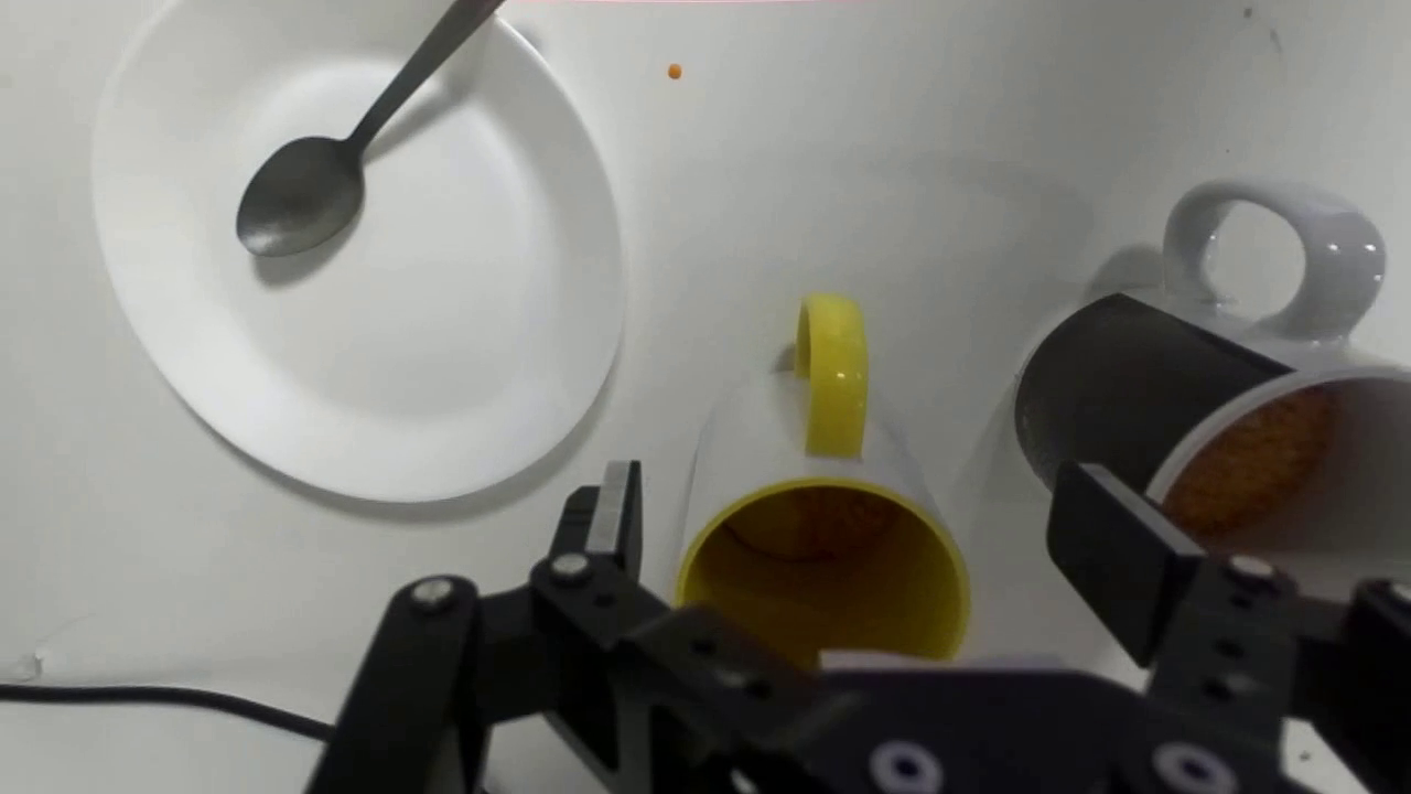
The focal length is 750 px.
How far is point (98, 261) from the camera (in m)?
0.286
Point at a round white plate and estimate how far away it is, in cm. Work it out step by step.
Location: (389, 360)
Edge pixels: (104, 250), (620, 250)
Apparent size = 620 − 104 = 516 px
Real size ≈ 18.1 cm
Depth = focal length × real size / apparent size = 750 × 18.1 / 516 = 26.3 cm
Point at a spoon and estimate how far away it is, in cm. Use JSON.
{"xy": [301, 202], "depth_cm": 25.4}
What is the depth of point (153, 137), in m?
0.254
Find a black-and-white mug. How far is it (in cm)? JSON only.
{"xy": [1153, 367], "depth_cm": 20.9}
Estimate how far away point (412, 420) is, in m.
0.294
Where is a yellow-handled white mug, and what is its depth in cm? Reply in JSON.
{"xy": [820, 555], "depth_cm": 28.8}
